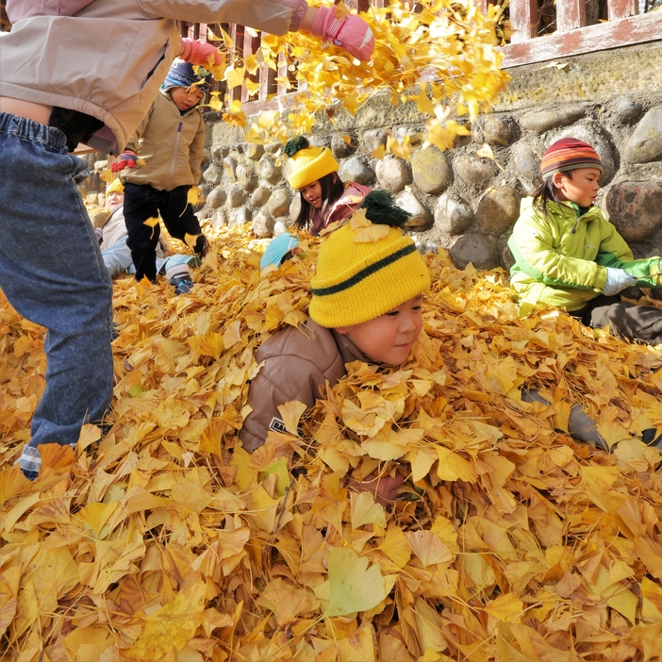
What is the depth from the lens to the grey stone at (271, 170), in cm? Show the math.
Edges: (270, 156), (270, 183)
Real size parallel to the image plane ≈ 21.3 cm
Size in the image = 183 - 156 = 27 px
Focal length ≈ 510 px
Distance = focal length · real size / size in the image = 510 · 21.3 / 27 = 402.3 cm
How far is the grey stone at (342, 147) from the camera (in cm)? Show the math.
Edges: (330, 146), (357, 146)
Real size parallel to the image plane ≈ 17.7 cm
Size in the image = 357 - 330 = 27 px
Distance = focal length · real size / size in the image = 510 · 17.7 / 27 = 334.3 cm
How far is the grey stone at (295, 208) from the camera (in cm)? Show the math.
Edges: (298, 192), (292, 224)
Real size parallel to the image plane ≈ 24.1 cm
Size in the image = √((298 - 292)² + (224 - 192)²) = 33 px
Distance = focal length · real size / size in the image = 510 · 24.1 / 33 = 372.5 cm
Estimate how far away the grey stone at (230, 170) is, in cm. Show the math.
Edges: (225, 156), (237, 179)
Real size parallel to the image plane ≈ 21.9 cm
Size in the image = √((237 - 225)² + (179 - 156)²) = 26 px
Distance = focal length · real size / size in the image = 510 · 21.9 / 26 = 429.6 cm
